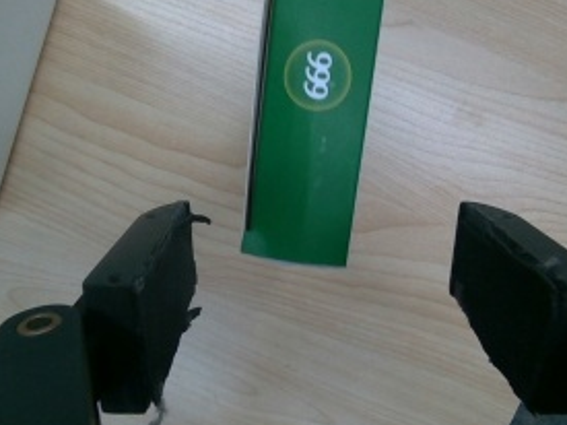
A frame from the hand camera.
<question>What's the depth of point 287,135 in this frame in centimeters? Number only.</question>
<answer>10.6</answer>
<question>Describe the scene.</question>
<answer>A green box with a round logo and white 999 lettering lies on a light wood-grain surface. Two dark gripper fingers reach in from the left and right lower edges. Part of a pale, flat object shows at the upper left corner.</answer>
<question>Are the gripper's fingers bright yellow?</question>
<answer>No, they're black.</answer>
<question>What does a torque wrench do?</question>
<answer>It tightens a bolt or nut to a chosen torque.</answer>
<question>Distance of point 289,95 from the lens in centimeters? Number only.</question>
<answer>10.5</answer>
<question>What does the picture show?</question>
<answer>It shows a green box on a pale wooden surface, seen between two black gripper fingers.</answer>
